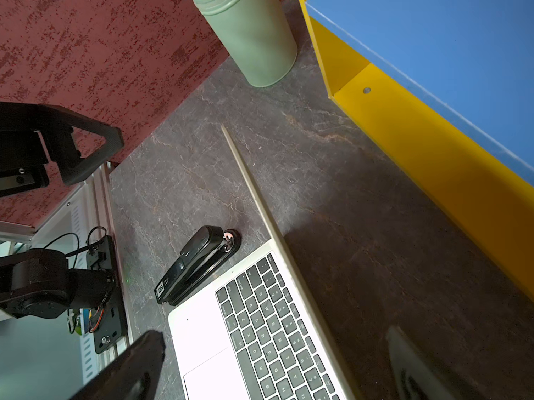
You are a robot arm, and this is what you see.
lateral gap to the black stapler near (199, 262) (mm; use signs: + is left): +104
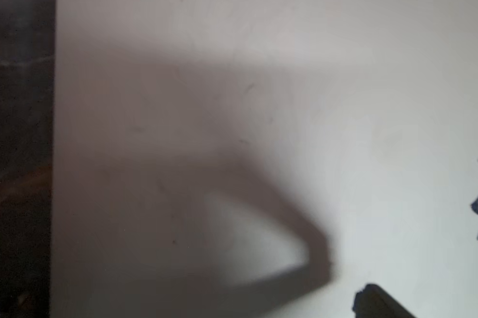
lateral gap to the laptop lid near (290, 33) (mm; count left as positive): -25
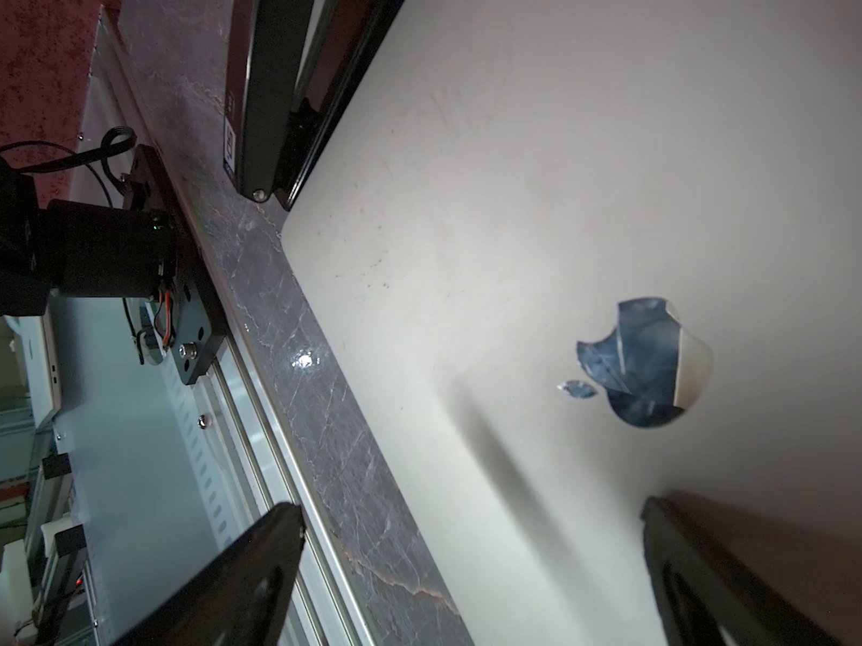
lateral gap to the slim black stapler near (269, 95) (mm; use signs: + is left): +86
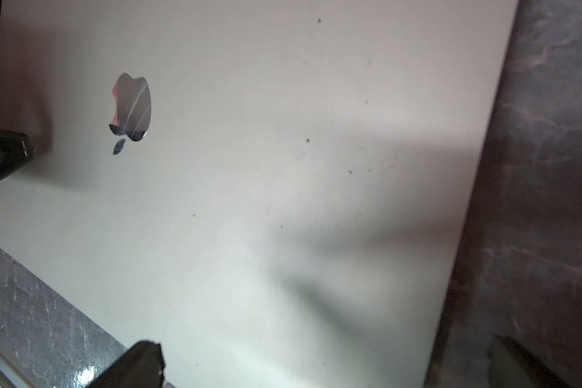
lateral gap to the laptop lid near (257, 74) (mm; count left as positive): +24
